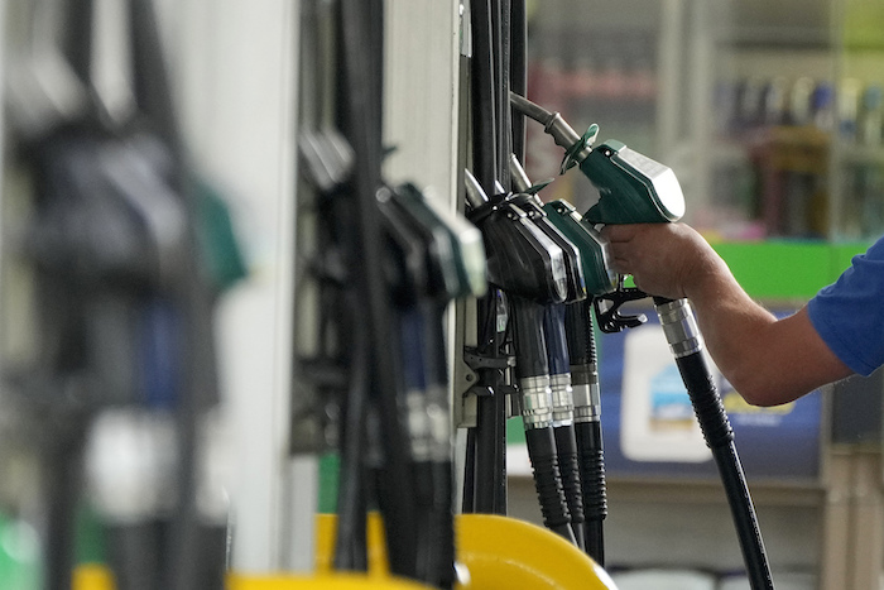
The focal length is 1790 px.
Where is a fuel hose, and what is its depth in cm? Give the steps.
Pixel: (538, 413)
Opposite edges: (520, 297), (561, 535)
Apparent size = √((561 − 520)² + (535 − 297)²) = 242 px
True size ≈ 31.2 cm
Distance from the camera = focal length × true size / apparent size = 1790 × 31.2 / 242 = 230.8 cm
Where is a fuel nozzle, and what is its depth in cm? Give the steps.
Pixel: (613, 173)
Opposite edges: (510, 97), (677, 220)
Apparent size = √((677 − 510)² + (220 − 97)²) = 207 px
True size ≈ 29.3 cm
Distance from the camera = focal length × true size / apparent size = 1790 × 29.3 / 207 = 253.4 cm
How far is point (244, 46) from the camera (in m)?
1.38
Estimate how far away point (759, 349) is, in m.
2.85
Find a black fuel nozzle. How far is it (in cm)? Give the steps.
Pixel: (517, 248)
Opposite edges: (466, 172), (557, 301)
Apparent size = √((557 − 466)² + (301 − 172)²) = 158 px
True size ≈ 19.4 cm
Distance from the camera = focal length × true size / apparent size = 1790 × 19.4 / 158 = 219.8 cm
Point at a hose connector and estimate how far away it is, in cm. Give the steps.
Pixel: (586, 393)
Opposite edges: (584, 367), (589, 421)
Apparent size = √((589 − 584)² + (421 − 367)²) = 54 px
True size ≈ 8.0 cm
Distance from the camera = focal length × true size / apparent size = 1790 × 8.0 / 54 = 265.2 cm
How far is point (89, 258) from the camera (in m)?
1.24
